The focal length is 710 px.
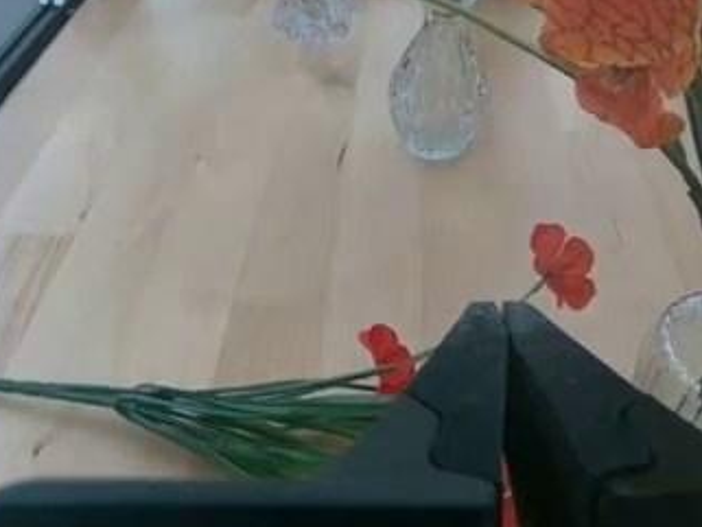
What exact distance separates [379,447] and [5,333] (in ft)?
1.096

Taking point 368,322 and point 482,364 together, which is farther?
point 368,322

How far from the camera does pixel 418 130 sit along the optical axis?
0.433 metres

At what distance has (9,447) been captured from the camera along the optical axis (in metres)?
0.313

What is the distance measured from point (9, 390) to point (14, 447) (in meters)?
0.028

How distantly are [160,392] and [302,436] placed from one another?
0.064 metres

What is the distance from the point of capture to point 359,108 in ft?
1.584

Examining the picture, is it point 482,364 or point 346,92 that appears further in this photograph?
point 346,92

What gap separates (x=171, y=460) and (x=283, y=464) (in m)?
0.050

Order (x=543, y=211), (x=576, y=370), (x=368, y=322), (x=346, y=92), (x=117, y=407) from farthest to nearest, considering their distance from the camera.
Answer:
1. (x=346, y=92)
2. (x=543, y=211)
3. (x=368, y=322)
4. (x=117, y=407)
5. (x=576, y=370)

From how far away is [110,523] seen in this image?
0.036 m

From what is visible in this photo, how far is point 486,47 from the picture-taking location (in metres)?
0.540

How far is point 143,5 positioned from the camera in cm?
58.4

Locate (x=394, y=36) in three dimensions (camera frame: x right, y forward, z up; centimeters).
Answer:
(3.6, 55.3, 18.0)

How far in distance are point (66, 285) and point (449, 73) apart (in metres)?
0.237

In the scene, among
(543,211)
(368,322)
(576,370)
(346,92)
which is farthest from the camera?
(346,92)

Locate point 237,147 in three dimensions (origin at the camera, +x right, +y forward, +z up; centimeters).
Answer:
(-7.0, 45.4, 7.4)

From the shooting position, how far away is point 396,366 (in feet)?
0.919

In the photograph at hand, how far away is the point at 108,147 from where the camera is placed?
455 millimetres

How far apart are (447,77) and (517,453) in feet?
1.150

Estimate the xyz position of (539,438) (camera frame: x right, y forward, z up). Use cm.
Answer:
(2.1, 7.8, -1.9)

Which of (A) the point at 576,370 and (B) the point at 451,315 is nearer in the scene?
(A) the point at 576,370

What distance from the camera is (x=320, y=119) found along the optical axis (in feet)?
1.557
